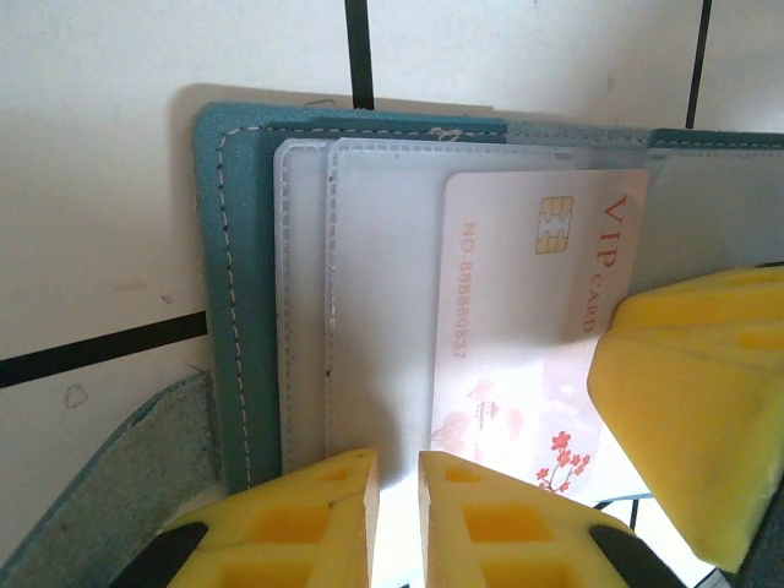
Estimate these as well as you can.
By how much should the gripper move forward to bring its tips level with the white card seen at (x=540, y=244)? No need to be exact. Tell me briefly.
Still 2 cm.
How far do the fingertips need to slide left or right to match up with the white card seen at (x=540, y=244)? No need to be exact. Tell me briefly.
About 3 cm right.
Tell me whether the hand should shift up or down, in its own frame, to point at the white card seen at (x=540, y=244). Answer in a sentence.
The gripper should go up.
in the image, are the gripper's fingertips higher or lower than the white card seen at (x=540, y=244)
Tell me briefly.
In the image, the gripper's fingertips appear lower than the white card seen at (x=540, y=244).
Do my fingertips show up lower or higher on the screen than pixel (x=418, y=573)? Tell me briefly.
In the shot, the fingertips appear higher than pixel (x=418, y=573).
